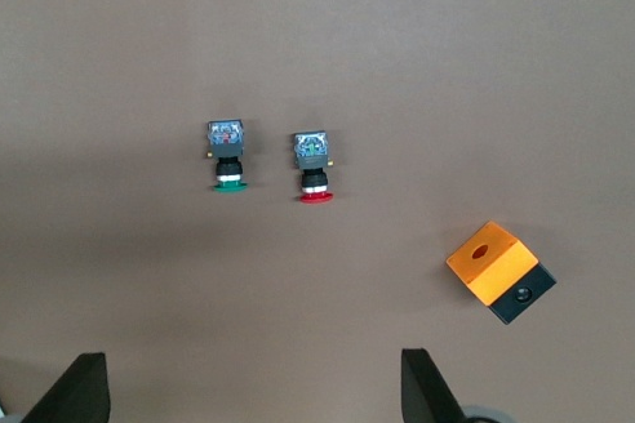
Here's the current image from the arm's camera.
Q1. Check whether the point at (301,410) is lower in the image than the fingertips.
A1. Yes.

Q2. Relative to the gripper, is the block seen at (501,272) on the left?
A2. No.

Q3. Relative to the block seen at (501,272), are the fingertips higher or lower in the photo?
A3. Lower.

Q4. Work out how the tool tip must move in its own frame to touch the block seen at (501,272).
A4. 0.231 m to the right, 0.077 m down and 0.334 m forward.

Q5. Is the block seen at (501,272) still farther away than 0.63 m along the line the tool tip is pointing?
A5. No.

